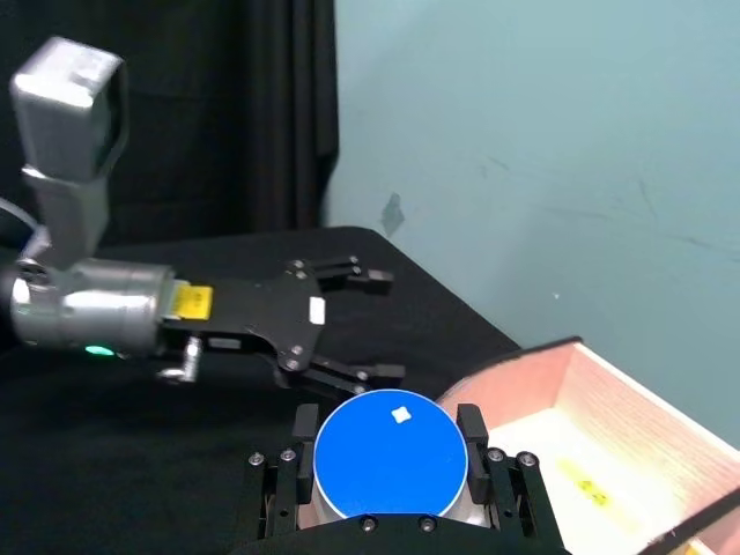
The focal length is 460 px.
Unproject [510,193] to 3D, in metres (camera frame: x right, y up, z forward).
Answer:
(0.162, 0.095, 0.511)

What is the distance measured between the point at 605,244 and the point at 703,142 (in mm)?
111

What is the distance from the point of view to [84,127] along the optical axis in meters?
0.168

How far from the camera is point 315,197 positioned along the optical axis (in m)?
0.937

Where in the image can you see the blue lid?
[390,451]

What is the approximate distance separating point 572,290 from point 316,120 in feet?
1.979

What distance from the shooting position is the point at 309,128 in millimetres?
870

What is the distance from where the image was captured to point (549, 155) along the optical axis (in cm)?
45.5

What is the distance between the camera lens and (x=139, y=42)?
723 mm

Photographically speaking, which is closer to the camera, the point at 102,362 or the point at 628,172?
the point at 628,172

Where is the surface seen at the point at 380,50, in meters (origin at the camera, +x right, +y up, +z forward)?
(0.023, 0.357, 0.711)

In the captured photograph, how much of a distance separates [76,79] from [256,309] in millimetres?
156

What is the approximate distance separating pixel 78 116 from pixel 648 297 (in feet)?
1.365

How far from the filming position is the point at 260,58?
2.673 ft

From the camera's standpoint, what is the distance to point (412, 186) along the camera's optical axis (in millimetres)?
690

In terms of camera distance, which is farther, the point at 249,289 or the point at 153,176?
the point at 153,176

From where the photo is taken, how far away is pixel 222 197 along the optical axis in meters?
0.910
